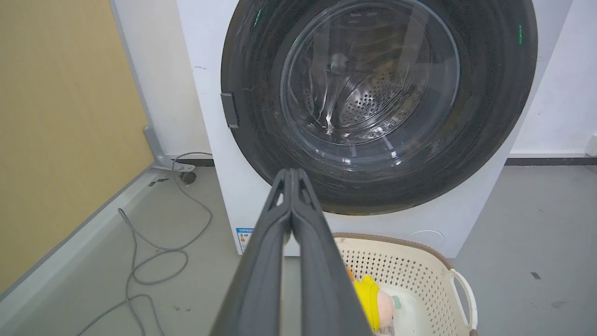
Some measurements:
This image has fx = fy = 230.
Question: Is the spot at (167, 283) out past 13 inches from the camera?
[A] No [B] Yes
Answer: B

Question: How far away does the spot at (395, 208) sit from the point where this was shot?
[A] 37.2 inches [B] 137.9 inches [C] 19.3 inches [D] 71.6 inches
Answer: C

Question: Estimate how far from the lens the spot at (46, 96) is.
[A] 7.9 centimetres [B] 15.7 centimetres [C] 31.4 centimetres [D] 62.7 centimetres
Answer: D

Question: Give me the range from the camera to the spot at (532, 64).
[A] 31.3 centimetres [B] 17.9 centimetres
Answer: A

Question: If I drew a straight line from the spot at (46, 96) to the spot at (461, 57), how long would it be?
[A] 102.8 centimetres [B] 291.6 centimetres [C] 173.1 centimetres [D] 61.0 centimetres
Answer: A

